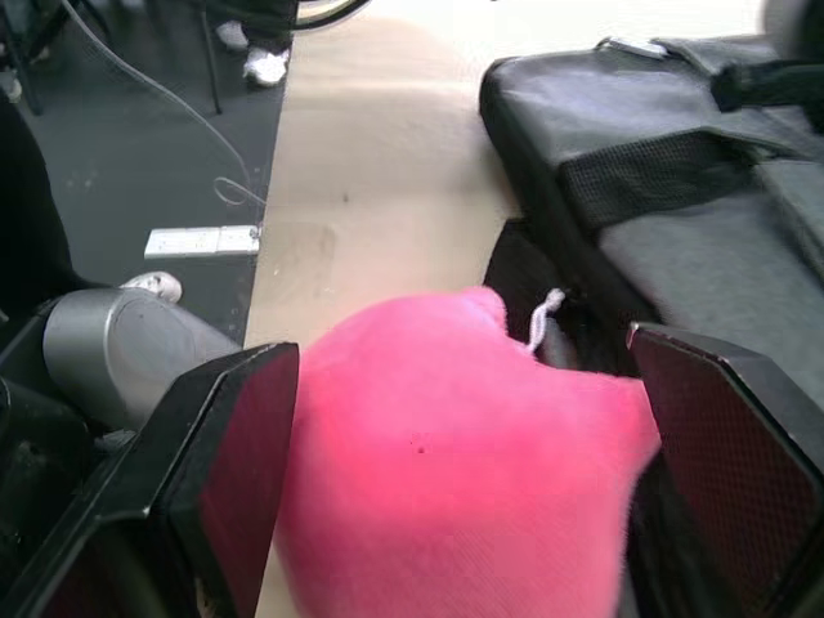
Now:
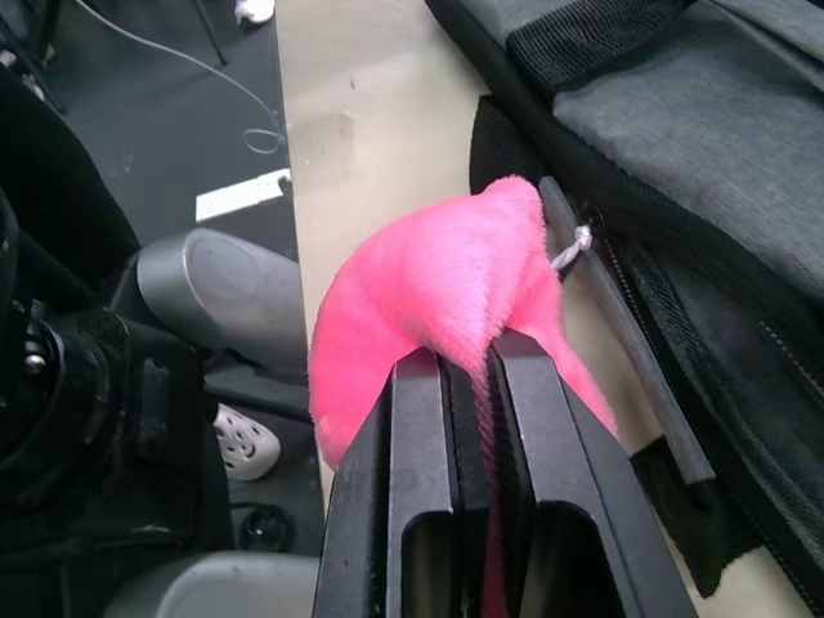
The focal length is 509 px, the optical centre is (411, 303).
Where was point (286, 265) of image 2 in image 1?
[224, 347]
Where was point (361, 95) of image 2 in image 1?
[353, 209]
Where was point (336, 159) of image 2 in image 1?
[310, 272]
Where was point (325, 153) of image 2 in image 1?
[299, 262]
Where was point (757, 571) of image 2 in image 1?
out of view
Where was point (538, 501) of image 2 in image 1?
on the gripper
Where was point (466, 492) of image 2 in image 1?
on the gripper
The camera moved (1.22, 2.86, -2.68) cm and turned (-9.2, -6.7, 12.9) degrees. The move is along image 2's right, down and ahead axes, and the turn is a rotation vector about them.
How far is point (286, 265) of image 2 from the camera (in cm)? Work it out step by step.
In image 1: (224, 347)
Lens distortion: small
Without the rotation = (224, 347) rotated by (9.2, 6.7, -12.9) degrees = (295, 298)
Parallax in y = 298 − 265 = 33 px
Pixels from centre = 298 − 303 = -5 px
Depth = (focal length × move down − pixels from centre × move ahead) / parallax = (509 × 2.86 − (-5) × (-2.68)) / 33 = (1455.74 − 13.4) / 33 = 1442.34 / 33 = 43.7 cm
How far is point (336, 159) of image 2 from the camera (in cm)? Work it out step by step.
In image 1: (310, 272)
Lens distortion: small
Without the rotation = (310, 272) rotated by (9.2, 6.7, -12.9) degrees = (355, 207)
Parallax in y = 207 − 159 = 48 px
Pixels from centre = 207 − 303 = -96 px
Depth = (focal length × move down − pixels from centre × move ahead) / parallax = (509 × 2.86 − (-96) × (-2.68)) / 48 = (1455.74 − 257.28) / 48 = 1198.46 / 48 = 25.0 cm
